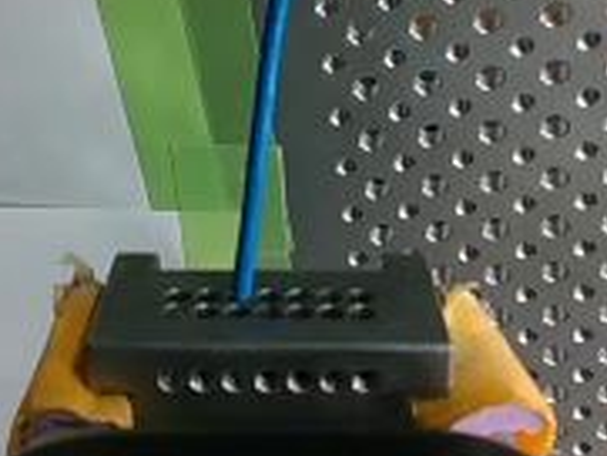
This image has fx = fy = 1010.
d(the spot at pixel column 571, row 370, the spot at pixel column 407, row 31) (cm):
16
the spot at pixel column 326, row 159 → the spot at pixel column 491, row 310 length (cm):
9
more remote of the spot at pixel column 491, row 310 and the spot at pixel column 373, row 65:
spot at pixel column 491, row 310
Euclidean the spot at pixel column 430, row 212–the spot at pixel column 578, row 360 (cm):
9
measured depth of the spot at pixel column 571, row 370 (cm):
40
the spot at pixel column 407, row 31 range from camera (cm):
32
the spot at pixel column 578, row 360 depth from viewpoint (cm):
40
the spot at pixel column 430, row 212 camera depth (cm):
36
